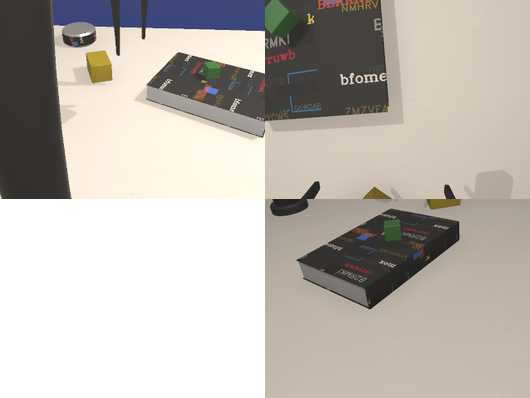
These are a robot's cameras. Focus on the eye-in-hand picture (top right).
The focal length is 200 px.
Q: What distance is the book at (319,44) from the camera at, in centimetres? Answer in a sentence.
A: From the viewpoint of this photo, the book at (319,44) is 16.9 centimetres away.
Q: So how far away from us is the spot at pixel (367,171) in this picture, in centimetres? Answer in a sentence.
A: The distance between the lens and the spot at pixel (367,171) is 22.0 centimetres.
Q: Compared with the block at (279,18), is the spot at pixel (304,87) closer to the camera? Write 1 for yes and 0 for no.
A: 0
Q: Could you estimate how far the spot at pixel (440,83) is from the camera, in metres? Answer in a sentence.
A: Along the camera's viewing axis, the spot at pixel (440,83) is 0.209 metres out.
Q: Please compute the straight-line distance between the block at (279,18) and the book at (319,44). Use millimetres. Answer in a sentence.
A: The block at (279,18) and the book at (319,44) sit about 44 millimetres from each other.
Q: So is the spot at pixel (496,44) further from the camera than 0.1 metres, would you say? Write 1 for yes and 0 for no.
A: 1
